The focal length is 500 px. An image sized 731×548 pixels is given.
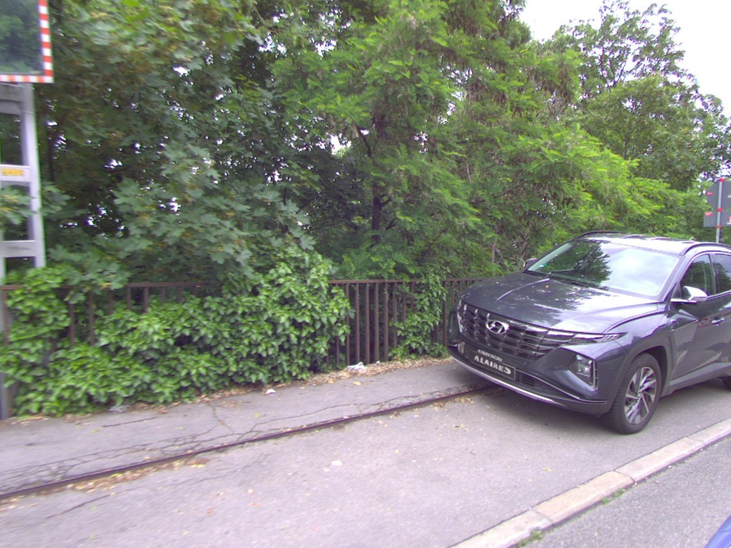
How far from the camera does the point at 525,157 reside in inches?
282

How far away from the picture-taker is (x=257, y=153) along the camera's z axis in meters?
8.17

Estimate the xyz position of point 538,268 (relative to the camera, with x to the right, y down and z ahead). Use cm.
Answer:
(201, -7, 594)

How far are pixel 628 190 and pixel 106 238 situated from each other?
11120mm

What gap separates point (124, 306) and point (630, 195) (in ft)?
33.2

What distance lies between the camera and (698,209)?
564 inches

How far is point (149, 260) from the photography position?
4.55 meters

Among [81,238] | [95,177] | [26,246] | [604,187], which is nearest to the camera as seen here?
[26,246]

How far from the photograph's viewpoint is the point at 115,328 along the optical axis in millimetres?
3938

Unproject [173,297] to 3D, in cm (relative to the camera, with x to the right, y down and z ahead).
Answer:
(-174, 21, 449)

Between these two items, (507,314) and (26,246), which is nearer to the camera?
(26,246)

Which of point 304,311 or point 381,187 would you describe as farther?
point 381,187

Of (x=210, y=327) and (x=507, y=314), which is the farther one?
(x=507, y=314)

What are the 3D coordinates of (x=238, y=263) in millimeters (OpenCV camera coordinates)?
(-1203, -99, 4679)

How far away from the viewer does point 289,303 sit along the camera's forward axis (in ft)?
15.8

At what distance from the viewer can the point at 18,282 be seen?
12.0 ft

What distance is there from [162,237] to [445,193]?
3.07 meters

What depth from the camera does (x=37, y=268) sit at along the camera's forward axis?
371 cm

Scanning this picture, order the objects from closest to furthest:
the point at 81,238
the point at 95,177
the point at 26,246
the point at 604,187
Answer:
1. the point at 26,246
2. the point at 81,238
3. the point at 95,177
4. the point at 604,187

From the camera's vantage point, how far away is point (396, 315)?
19.9 feet

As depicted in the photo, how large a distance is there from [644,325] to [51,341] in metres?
4.74

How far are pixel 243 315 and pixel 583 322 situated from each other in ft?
9.49

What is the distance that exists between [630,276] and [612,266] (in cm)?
70
